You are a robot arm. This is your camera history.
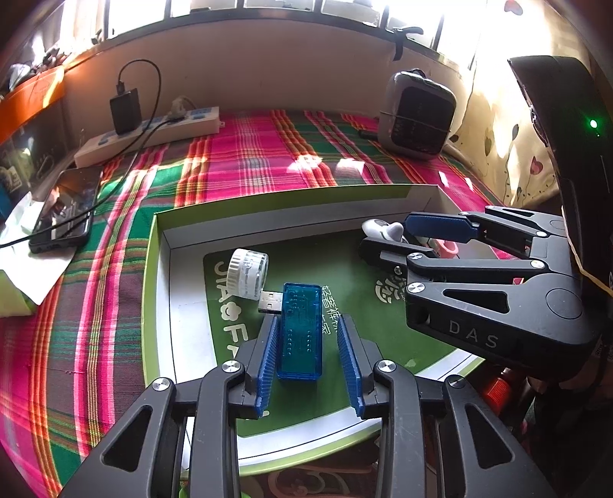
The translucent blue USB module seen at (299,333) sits 11 centimeters from the camera.
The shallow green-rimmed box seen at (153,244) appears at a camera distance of 12 centimeters.
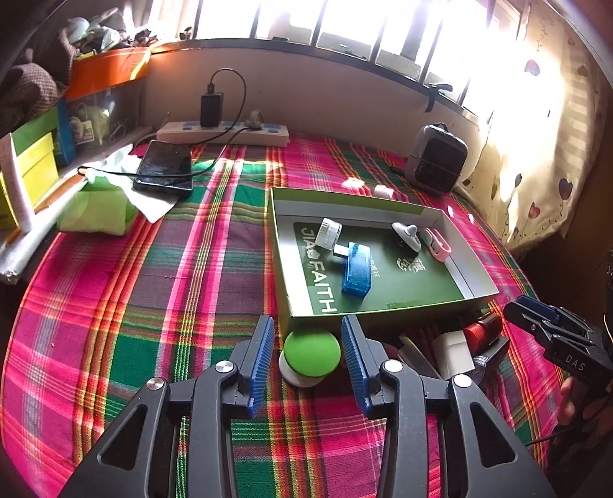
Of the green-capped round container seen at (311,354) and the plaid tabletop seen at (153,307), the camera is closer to the green-capped round container.
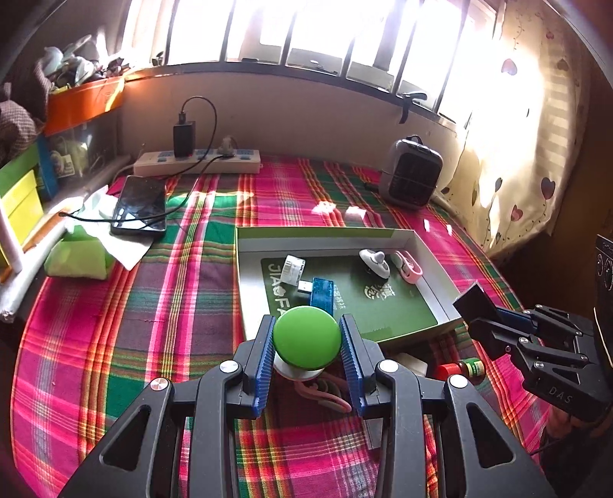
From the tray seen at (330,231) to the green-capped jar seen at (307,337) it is 18 centimeters.
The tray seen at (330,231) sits 27 centimeters from the camera.
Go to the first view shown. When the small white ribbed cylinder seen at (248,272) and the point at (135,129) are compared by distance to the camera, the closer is the small white ribbed cylinder seen at (248,272).
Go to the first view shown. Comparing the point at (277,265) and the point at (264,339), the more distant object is the point at (277,265).
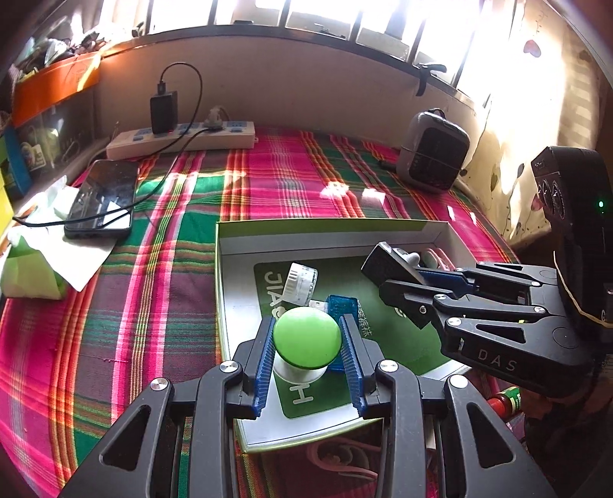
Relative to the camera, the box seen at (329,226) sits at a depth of 19 centimeters.
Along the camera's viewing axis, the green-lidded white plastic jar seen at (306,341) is 10 centimeters out.
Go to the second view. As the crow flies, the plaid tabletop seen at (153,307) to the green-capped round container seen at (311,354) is 12 centimeters.
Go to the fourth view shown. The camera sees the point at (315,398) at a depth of 13 centimeters.
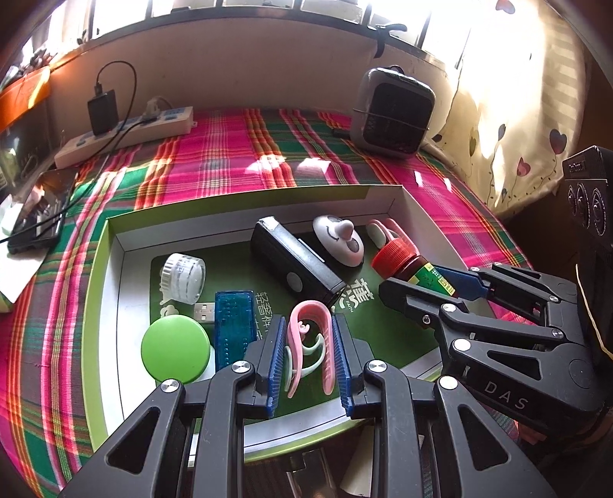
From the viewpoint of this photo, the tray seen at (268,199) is 16 centimeters away.
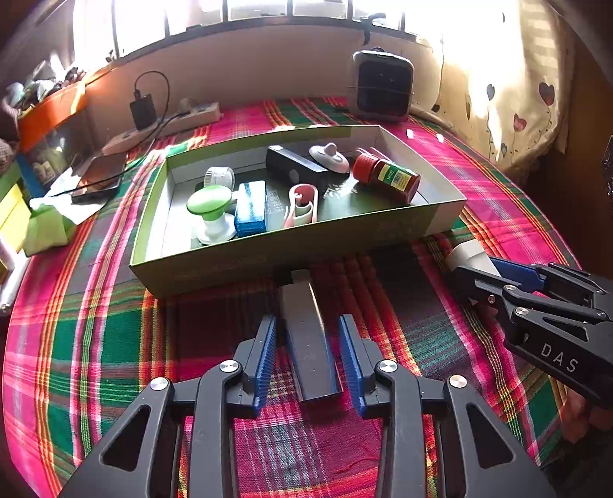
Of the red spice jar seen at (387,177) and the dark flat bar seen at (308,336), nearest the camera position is the dark flat bar.
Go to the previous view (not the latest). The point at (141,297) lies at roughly 12 centimeters from the camera.
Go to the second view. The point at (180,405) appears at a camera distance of 6 centimeters.
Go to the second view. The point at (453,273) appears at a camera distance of 26 centimeters.
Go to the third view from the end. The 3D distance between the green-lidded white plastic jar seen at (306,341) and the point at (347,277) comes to 10 centimeters.
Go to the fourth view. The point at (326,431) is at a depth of 11 centimeters.
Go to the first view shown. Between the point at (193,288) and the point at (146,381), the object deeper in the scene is the point at (193,288).
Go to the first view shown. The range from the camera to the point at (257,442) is 9 centimeters.
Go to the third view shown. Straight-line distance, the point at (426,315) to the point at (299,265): 16 centimeters.
